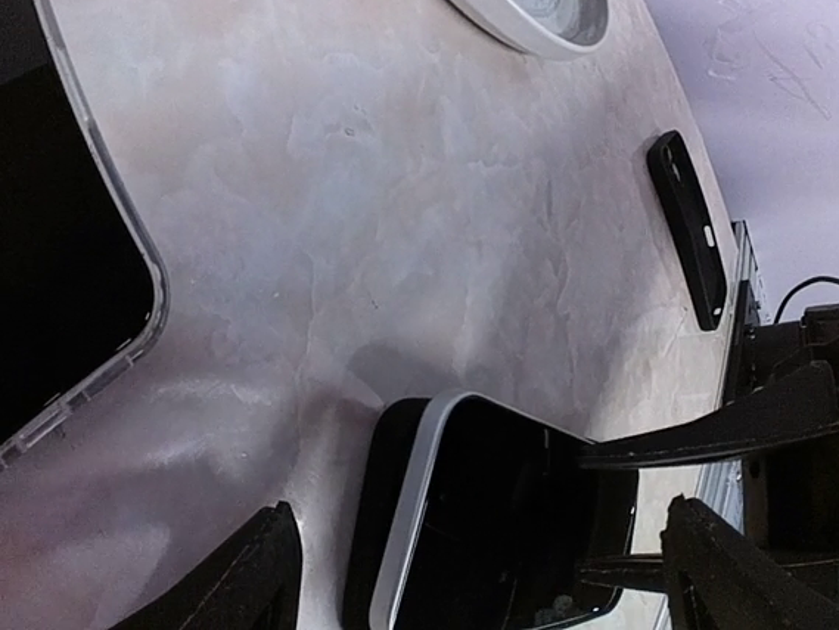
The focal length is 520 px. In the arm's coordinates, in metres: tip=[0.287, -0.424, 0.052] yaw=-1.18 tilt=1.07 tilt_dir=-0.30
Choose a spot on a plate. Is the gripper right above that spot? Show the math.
Plate: pixel (500, 3)
Where the gripper would land: (347, 509)
Gap right in the image ≈ 0.038 m
Gap up in the image ≈ 0.173 m
Image right, in the arm's axes = (cos(yaw), sin(yaw)) = (cos(-1.18), sin(-1.18)) = (0.381, -0.925)
Image up, in the arm's axes = (-sin(yaw), cos(yaw)) = (0.925, 0.381)
Move = gap right × image right + gap up × image up = 0.038 × (0.381, -0.925) + 0.173 × (0.925, 0.381) = (0.175, 0.031) m
Target = tip + move = (0.287, -0.424) + (0.175, 0.031) = (0.462, -0.393) m
Length of the move = √(0.175² + 0.031²) = 0.178 m
Lined up (within 0.02 m)? 0.178 ≥ 0.02, so no
